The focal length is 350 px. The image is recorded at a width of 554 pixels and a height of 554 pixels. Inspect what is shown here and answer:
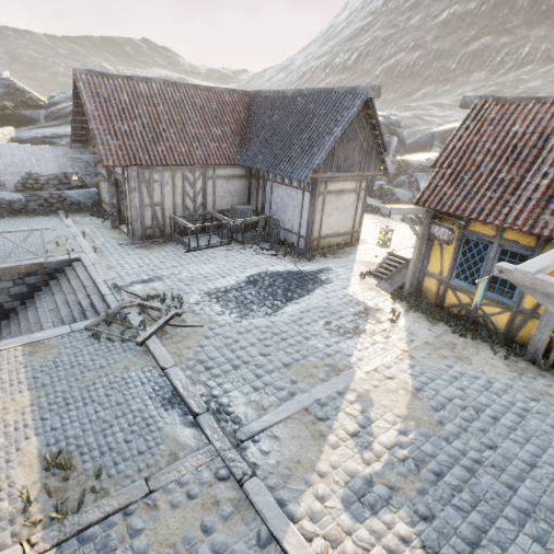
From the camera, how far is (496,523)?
494 cm

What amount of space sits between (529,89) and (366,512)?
79.8 metres

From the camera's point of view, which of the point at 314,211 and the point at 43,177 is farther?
the point at 43,177

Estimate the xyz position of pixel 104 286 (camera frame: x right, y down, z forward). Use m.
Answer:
(-5.00, 0.25, 10.05)

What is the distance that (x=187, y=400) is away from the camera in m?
6.36

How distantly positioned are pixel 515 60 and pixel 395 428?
95186 mm

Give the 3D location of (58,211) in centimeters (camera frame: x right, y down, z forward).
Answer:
(-1039, -313, 1631)

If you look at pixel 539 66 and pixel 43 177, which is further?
pixel 539 66

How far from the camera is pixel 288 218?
1422cm

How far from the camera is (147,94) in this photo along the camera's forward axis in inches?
541

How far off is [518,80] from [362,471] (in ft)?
282

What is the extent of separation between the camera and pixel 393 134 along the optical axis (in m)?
31.4

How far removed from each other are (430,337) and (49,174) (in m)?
17.5

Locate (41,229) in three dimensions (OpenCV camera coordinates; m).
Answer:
(-7.46, -1.52, 10.84)

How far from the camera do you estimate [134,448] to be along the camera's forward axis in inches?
216

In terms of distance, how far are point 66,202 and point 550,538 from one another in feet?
63.7

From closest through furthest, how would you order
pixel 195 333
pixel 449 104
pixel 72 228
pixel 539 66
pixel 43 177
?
pixel 195 333 → pixel 72 228 → pixel 43 177 → pixel 449 104 → pixel 539 66

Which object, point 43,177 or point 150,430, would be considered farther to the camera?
point 43,177

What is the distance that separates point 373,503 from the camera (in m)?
5.03

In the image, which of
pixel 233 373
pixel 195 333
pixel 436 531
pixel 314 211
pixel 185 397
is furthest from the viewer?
pixel 314 211

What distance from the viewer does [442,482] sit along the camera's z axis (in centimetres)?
542

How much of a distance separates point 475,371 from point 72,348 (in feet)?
28.9

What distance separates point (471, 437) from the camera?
6.24 metres
